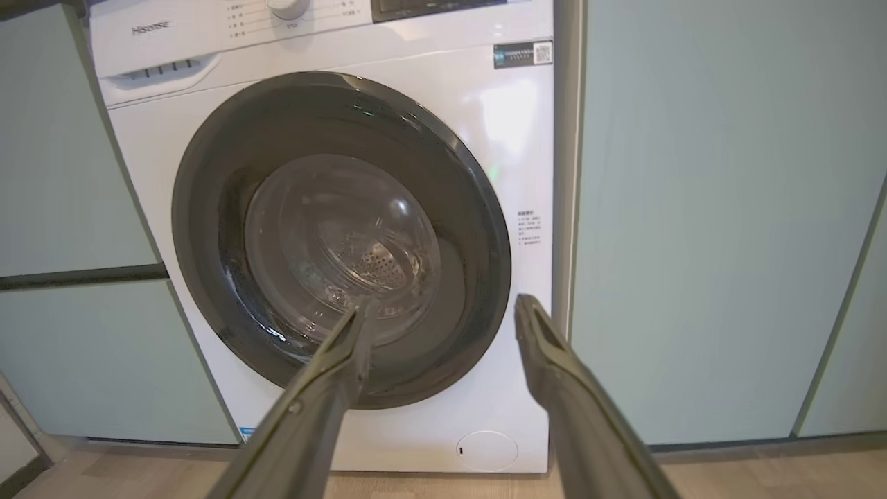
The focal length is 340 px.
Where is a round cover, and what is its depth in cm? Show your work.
Position in the image: (486, 450)
Endpoints: (458, 451), (517, 451)
Size in pixels = 517 − 458 = 59 px
Real size ≈ 10.9 cm
Depth = focal length × real size ÷ size in pixels = 340 × 10.9 ÷ 59 = 62.8 cm
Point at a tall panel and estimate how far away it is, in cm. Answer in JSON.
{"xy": [694, 207], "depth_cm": 46.3}
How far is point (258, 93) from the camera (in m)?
0.413
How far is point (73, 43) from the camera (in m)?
0.430
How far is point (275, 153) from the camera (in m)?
0.449
